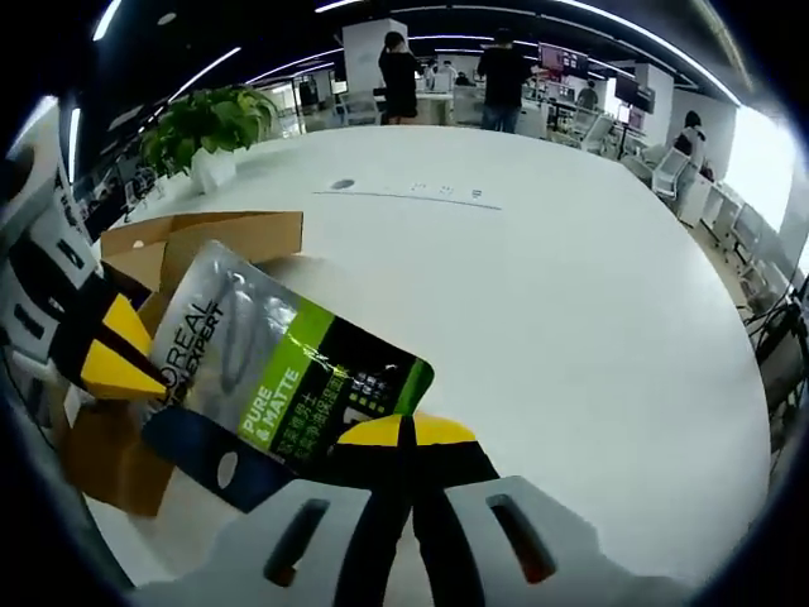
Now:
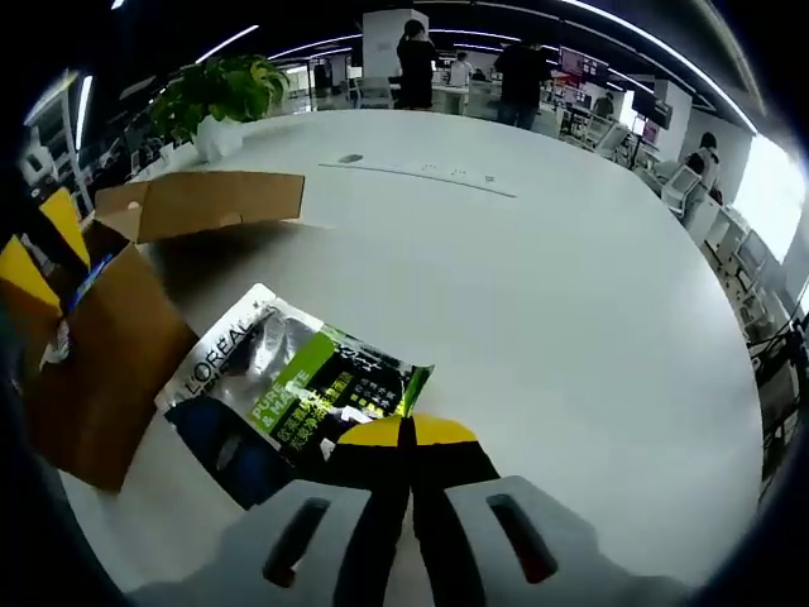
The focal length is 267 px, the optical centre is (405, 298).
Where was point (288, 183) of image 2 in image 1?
[288, 221]
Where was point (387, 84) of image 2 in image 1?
[372, 96]
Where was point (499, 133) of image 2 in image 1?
[486, 141]
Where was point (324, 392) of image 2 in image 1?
moved
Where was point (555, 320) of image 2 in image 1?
[545, 329]
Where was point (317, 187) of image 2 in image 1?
[314, 217]
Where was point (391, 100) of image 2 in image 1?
[377, 113]
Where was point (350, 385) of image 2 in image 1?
moved
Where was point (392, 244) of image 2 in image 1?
[389, 270]
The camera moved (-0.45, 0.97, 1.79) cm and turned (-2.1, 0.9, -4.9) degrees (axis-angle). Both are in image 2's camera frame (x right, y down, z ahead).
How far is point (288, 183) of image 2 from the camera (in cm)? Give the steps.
Match in image 1: (288, 221)
Lens distortion: too large to triangulate
Depth by eye ~ 19.4 cm
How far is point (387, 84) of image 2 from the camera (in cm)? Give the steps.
Match in image 1: (372, 96)
Lens distortion: too large to triangulate
Depth by eye ~ 237.5 cm
